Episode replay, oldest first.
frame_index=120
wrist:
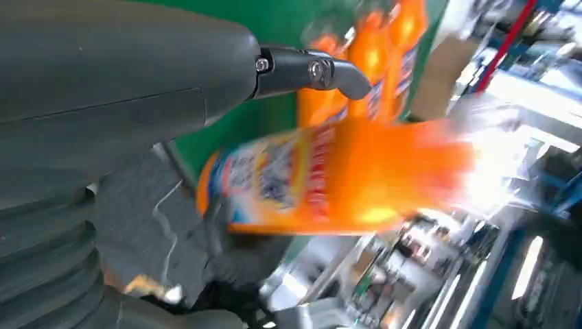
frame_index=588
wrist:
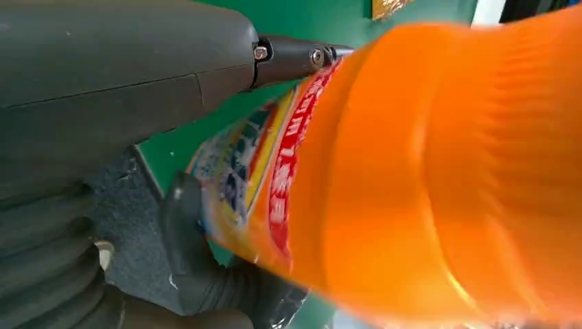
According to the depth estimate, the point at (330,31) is 31 centimeters from the camera.
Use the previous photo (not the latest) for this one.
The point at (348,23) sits 36 centimeters from the camera.
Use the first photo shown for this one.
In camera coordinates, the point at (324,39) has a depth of 33 centimeters.
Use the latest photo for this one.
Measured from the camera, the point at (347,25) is 33 centimeters away.
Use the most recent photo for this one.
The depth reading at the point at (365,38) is 36 centimeters.
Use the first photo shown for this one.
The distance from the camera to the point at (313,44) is 32 centimeters.
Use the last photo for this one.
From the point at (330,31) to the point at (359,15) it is 5 centimeters.
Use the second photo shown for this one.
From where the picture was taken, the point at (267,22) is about 26 centimeters away.
